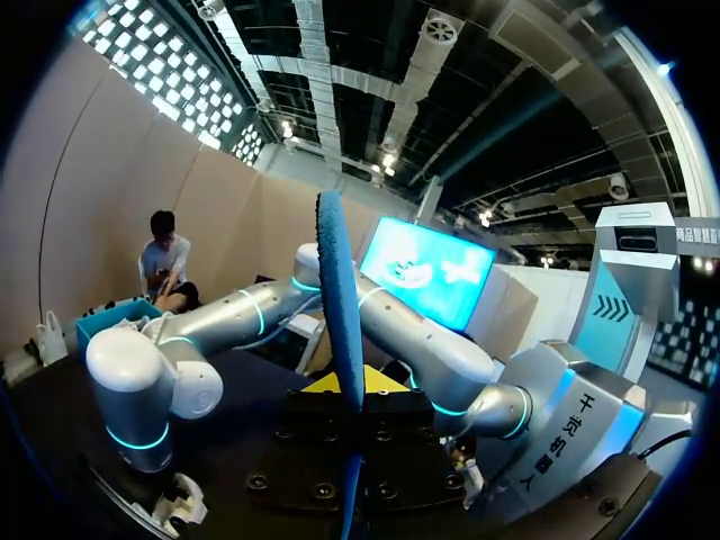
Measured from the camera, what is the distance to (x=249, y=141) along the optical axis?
5840mm

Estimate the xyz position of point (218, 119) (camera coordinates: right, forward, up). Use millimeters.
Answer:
(-3430, 4179, 3837)

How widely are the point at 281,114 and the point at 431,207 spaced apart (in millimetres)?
4956

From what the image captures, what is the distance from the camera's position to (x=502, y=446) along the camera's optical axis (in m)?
0.354

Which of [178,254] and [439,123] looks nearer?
[178,254]

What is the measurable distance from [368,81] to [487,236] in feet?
20.695

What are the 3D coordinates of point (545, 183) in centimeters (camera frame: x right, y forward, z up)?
(413.3, 375.7, 202.3)

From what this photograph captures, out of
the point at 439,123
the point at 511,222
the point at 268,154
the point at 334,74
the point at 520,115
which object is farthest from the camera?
the point at 268,154

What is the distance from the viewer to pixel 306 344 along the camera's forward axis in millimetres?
1814

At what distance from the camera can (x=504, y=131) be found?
9.527 ft

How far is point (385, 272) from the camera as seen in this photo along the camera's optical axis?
200.7 cm

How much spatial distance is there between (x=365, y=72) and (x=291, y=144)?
15.268 ft

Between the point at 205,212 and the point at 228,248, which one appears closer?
the point at 205,212

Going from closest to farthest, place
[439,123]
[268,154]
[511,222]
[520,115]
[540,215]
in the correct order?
1. [520,115]
2. [439,123]
3. [540,215]
4. [511,222]
5. [268,154]

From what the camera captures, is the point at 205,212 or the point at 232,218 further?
the point at 232,218

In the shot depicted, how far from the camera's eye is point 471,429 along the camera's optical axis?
0.324 meters

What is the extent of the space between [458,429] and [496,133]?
4.559 meters

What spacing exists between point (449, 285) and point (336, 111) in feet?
15.654

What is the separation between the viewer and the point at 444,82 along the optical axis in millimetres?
2858

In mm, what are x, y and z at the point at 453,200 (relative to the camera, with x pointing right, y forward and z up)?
(2945, 6644, 2291)

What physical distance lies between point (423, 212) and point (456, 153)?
189.0 centimetres

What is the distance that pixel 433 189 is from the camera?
5935 millimetres

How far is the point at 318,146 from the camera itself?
664.6 centimetres
